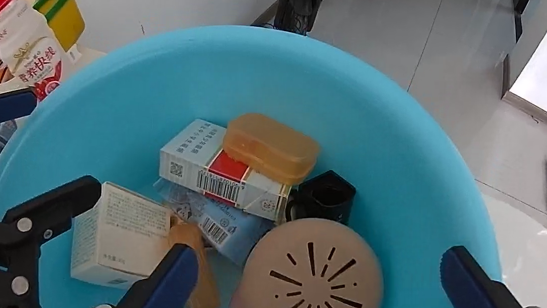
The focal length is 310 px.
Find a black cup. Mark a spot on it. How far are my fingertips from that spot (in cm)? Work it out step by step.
Where the fingertips would meet: at (319, 245), depth ≈ 12.9 cm
Black cup: at (326, 198), depth ≈ 19.9 cm
Ahead = object depth - fingertip depth = 19.9 - 12.9 = 7.0 cm
Right of the fingertips ≈ 0.5 cm
Down from the fingertips ≈ -1.2 cm
Total distance = sqrt(ahead^2 + right^2 + down^2) = sqrt(7.0^2 + 0.5^2 + (-1.2)^2) = 7.1 cm
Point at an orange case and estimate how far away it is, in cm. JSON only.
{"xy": [271, 141], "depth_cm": 18.9}
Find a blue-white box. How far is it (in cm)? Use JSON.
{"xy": [213, 170], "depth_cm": 17.9}
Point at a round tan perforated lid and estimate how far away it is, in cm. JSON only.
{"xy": [314, 286], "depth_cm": 15.9}
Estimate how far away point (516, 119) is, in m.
1.214
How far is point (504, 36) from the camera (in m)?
1.526
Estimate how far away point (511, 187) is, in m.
1.049
